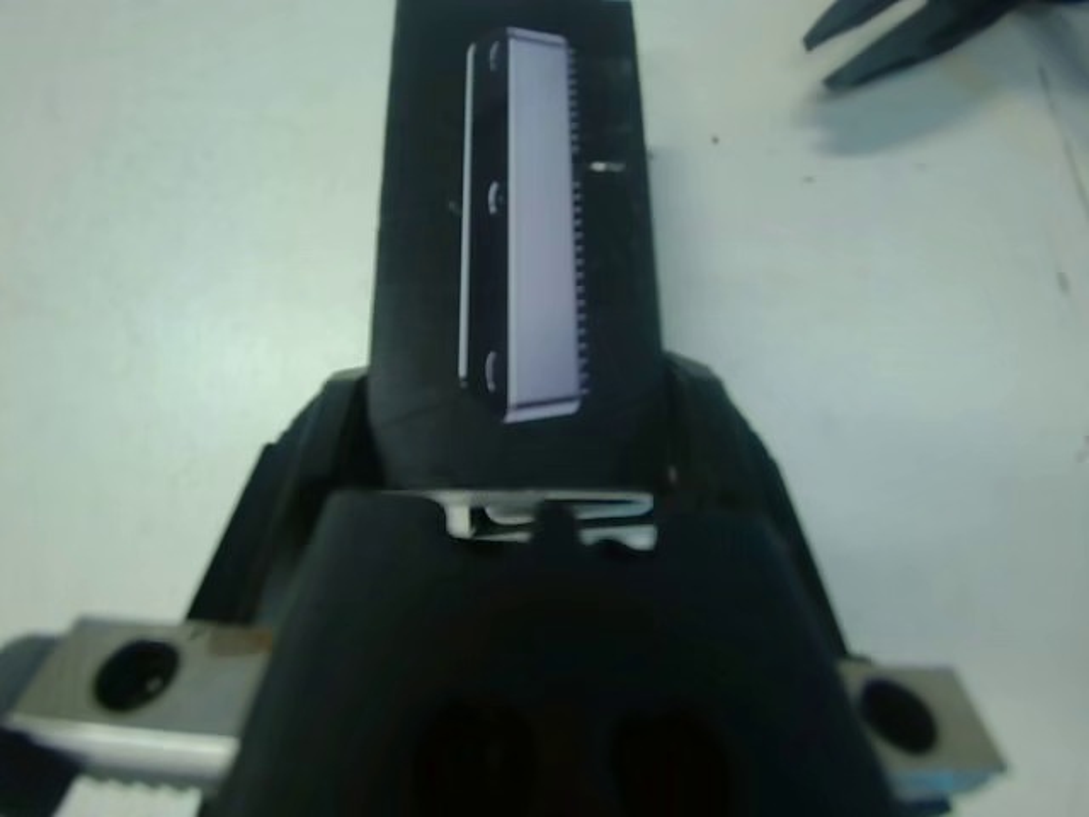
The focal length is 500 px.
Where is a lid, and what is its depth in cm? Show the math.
Position in the image: (511, 220)
Opposite edges: (380, 245), (652, 245)
Size in pixels = 652 - 380 = 272 px
Real size ~ 5.4 cm
Depth = focal length * real size / size in pixels = 500 * 5.4 / 272 = 9.9 cm
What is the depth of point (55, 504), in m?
0.147
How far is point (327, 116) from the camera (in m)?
0.162
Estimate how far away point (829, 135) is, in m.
0.159
